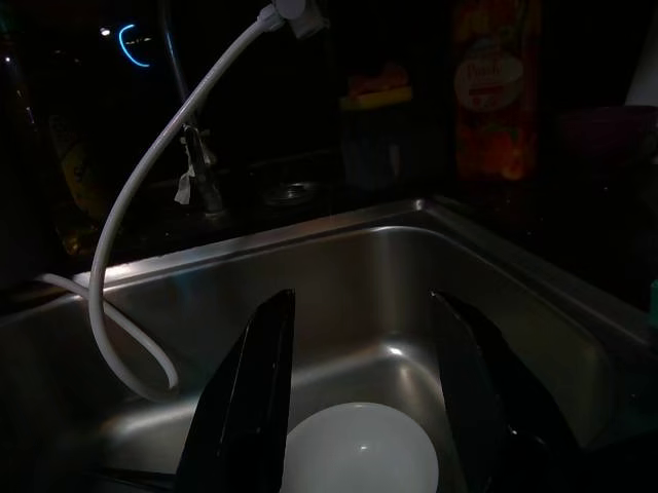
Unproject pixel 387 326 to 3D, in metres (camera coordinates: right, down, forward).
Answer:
(0.076, 0.113, 0.538)

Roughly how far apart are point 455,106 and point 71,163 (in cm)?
44.0

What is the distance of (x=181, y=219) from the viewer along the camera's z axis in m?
0.548

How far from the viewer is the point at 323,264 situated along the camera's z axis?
50.6cm

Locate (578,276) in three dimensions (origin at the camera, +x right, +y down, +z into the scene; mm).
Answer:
(184, 28, 303)

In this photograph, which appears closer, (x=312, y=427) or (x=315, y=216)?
(x=312, y=427)

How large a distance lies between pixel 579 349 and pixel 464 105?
0.303m

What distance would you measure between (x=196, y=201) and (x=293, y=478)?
1.149 ft

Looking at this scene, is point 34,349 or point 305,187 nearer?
point 34,349

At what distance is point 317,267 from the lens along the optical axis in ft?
1.659

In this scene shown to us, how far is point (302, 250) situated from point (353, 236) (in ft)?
0.208

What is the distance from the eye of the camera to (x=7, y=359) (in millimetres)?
426

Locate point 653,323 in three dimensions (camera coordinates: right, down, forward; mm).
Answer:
(193, 50, 244)

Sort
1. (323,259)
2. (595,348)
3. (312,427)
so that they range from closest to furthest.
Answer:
(595,348) → (312,427) → (323,259)

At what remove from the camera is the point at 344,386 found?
0.512m

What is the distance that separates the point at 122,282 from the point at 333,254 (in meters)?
0.243

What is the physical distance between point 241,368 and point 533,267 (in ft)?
1.051

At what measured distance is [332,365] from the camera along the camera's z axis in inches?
20.88

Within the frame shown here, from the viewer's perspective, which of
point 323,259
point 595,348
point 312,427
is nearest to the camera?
point 595,348

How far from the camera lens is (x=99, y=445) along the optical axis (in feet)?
1.581

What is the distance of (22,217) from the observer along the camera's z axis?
0.435 metres

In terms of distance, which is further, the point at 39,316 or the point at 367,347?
the point at 367,347

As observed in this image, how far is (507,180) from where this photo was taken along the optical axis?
0.478 meters
